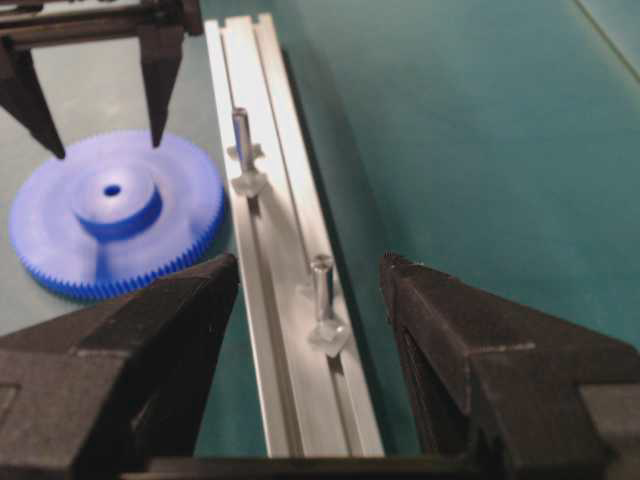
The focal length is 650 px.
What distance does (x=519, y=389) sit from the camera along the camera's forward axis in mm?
79

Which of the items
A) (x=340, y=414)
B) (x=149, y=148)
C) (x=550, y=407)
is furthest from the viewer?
(x=149, y=148)

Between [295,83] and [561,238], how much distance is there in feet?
0.830

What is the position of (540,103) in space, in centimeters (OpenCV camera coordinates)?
(18.1, -11.8, 52.4)

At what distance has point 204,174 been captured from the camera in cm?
46.8

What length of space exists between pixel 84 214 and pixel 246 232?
10.9 cm

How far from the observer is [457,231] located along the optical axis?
0.446m

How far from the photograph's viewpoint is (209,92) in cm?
55.0

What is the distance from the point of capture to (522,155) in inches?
19.25

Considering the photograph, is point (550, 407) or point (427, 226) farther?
point (427, 226)

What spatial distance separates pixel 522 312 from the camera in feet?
0.329

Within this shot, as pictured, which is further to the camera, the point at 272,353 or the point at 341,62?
the point at 341,62

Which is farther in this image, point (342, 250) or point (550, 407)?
point (342, 250)

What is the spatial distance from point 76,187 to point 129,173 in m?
0.037

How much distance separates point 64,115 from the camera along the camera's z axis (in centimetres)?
54.0

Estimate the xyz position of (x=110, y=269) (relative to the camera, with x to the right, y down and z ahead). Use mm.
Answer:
(-133, 13, 419)

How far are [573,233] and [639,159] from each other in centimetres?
9.5

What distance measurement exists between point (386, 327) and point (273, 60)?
264 millimetres

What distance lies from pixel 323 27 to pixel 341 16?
24mm

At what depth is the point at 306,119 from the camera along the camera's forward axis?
0.523 meters

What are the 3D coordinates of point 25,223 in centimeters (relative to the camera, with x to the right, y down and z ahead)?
(-20.0, -1.8, 44.8)

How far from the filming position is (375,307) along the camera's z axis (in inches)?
16.12

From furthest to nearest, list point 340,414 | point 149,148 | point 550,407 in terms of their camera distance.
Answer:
point 149,148, point 340,414, point 550,407
